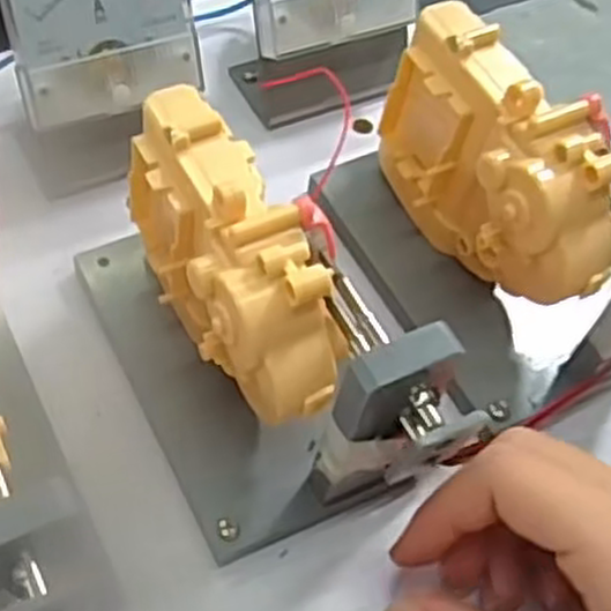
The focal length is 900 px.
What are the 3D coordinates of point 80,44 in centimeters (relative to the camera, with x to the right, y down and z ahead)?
(-7.9, -9.0, 31.0)

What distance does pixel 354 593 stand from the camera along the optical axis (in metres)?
0.267

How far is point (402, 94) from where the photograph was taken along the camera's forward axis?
320 millimetres

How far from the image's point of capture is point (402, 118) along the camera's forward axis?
32.5cm

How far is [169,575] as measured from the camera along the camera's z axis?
262mm

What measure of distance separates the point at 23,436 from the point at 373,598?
0.119 m

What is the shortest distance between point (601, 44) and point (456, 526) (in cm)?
37.5

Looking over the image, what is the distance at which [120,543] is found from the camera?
0.866 ft

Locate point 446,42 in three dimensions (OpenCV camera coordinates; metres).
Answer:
(0.042, -0.081, 0.289)

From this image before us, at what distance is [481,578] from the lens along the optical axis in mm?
260

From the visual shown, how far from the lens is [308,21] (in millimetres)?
351

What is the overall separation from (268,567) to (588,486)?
0.312 ft

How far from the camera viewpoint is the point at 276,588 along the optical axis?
26.5cm

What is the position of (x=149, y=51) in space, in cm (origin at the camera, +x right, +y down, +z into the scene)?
(-5.6, -9.1, 32.3)

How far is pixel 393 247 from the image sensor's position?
0.338m

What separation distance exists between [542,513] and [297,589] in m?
0.079
